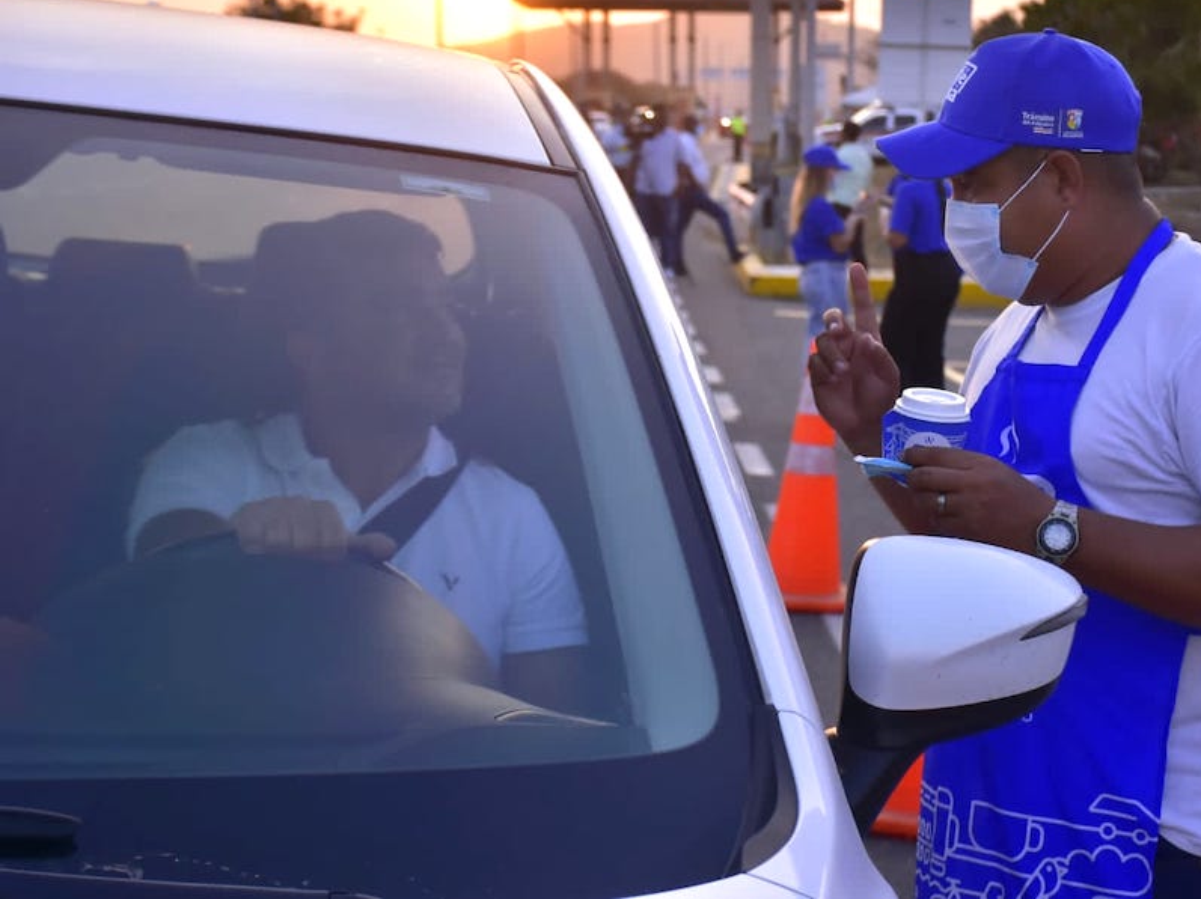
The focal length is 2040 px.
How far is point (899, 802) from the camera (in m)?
5.19
